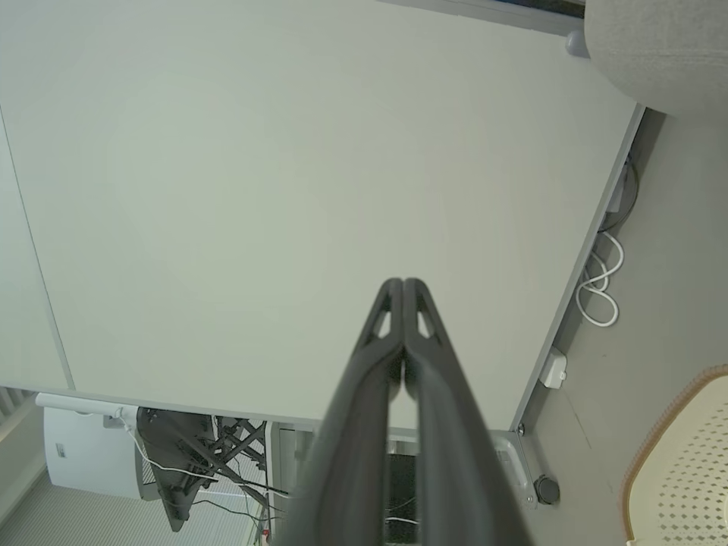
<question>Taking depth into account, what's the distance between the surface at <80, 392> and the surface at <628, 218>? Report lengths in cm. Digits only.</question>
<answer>141.2</answer>
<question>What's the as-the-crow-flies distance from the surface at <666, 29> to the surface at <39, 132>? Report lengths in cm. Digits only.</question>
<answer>95.5</answer>
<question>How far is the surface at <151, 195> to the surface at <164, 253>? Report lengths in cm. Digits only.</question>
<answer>12.7</answer>
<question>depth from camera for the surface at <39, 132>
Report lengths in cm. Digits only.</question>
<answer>72.3</answer>
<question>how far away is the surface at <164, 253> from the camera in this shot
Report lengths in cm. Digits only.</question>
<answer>82.6</answer>
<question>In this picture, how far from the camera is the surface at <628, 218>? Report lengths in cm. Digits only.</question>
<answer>70.5</answer>
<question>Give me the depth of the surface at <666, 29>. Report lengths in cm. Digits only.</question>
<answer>21.9</answer>
